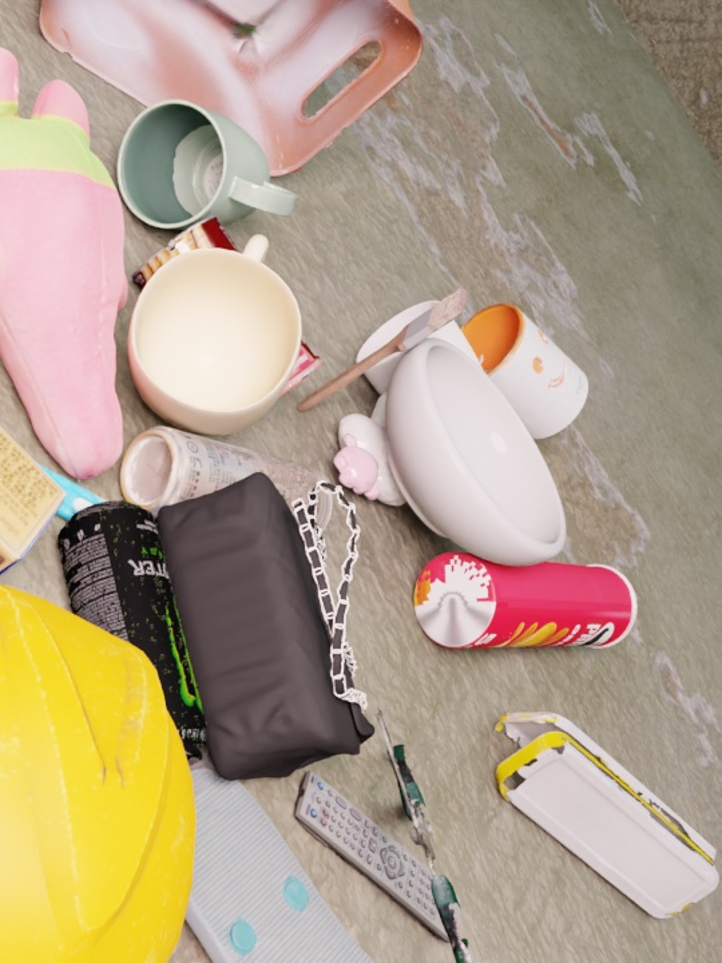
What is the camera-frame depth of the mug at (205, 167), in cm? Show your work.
Edge pixels: (119, 193), (294, 194)
Actual size parallel to the image plane ~ 12.2 cm
Size in pixels = sqrt((294 - 119)**2 + (194 - 193)**2) = 175 px
Focal length ~ 1230 px
Distance from the camera = focal length * actual size / size in pixels = 1230 * 12.2 / 175 = 85.7 cm
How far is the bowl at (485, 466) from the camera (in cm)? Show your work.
Edge pixels: (409, 349), (548, 561)
Actual size parallel to the image plane ~ 17.9 cm
Size in pixels = sqrt((548 - 409)**2 + (561 - 349)**2) = 254 px
Distance from the camera = focal length * actual size / size in pixels = 1230 * 17.9 / 254 = 86.7 cm
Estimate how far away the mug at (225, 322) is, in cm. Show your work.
Edge pixels: (214, 248), (214, 435)
Actual size parallel to the image plane ~ 11.0 cm
Size in pixels = 435 - 248 = 187 px
Distance from the camera = focal length * actual size / size in pixels = 1230 * 11.0 / 187 = 72.4 cm
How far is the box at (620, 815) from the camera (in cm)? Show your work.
Edge pixels: (496, 725), (706, 897)
Actual size parallel to the image plane ~ 19.6 cm
Size in pixels = sqrt((706 - 496)**2 + (897 - 725)**2) = 271 px
Distance from the camera = focal length * actual size / size in pixels = 1230 * 19.6 / 271 = 89.0 cm
